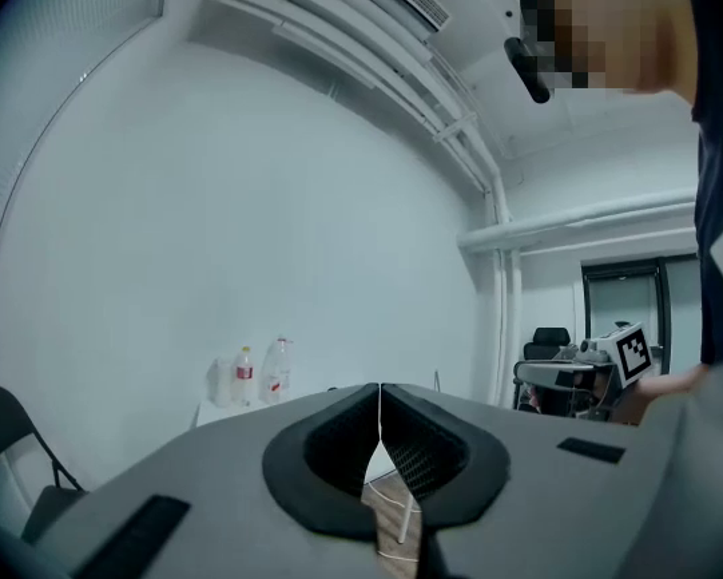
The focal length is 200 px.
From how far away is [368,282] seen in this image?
3.942 feet

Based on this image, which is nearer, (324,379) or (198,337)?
(198,337)

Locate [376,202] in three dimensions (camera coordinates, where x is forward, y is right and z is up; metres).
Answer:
(1.283, 0.093, 0.584)

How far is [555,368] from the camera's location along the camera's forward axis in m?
0.178

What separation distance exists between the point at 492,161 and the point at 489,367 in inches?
82.75

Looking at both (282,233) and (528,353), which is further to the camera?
(528,353)

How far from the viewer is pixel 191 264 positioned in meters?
0.688

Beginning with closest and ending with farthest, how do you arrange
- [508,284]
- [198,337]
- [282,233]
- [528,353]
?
[198,337], [282,233], [528,353], [508,284]

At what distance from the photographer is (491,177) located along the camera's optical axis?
5.773ft

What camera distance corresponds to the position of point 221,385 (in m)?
0.669

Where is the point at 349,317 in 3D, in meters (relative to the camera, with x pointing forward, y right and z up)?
(1.112, -0.067, -0.156)

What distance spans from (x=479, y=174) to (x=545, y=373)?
220.9cm

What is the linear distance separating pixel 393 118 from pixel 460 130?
24.38 inches

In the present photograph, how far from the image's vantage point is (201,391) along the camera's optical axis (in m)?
0.670

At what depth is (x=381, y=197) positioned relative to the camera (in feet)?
4.303

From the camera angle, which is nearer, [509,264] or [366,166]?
[366,166]

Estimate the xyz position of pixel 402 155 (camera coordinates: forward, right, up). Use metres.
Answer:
(1.486, 0.335, 1.131)

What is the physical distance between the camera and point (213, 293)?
2.414ft

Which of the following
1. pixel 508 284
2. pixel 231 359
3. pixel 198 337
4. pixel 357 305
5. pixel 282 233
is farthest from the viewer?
pixel 508 284

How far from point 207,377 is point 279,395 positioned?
311 mm

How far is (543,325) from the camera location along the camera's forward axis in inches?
57.71

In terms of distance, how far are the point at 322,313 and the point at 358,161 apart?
3.335 feet

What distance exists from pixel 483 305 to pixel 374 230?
1.580 meters
